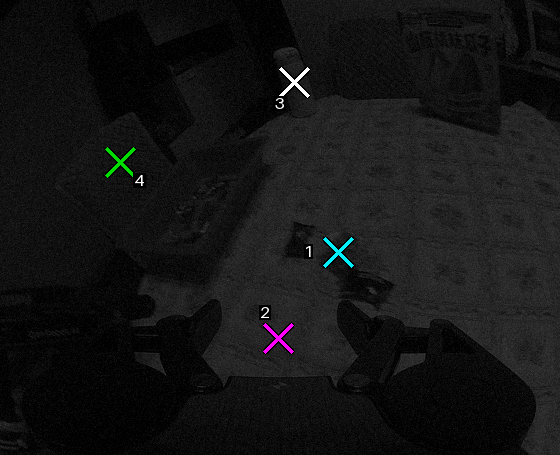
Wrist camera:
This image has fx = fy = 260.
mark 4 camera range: 82.5 cm
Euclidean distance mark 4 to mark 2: 91.5 cm
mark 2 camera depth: 26.6 cm
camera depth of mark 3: 54.6 cm
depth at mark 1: 29.7 cm
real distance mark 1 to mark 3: 47.1 cm
